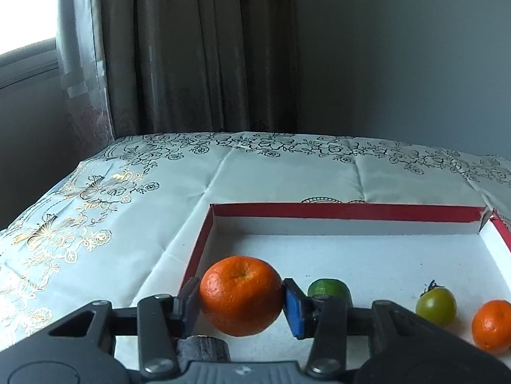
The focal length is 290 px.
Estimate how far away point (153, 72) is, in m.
0.58
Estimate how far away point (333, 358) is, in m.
0.06
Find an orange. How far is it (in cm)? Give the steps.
Location: (241, 290)
Opposite edges: (202, 302), (282, 288)
Apparent size = sqrt((282 - 202)^2 + (302 - 288)^2) = 81 px
Actual size: about 3.8 cm
Distance from the camera = focal length * actual size / apparent size = 290 * 3.8 / 81 = 13.6 cm
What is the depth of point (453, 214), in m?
0.25
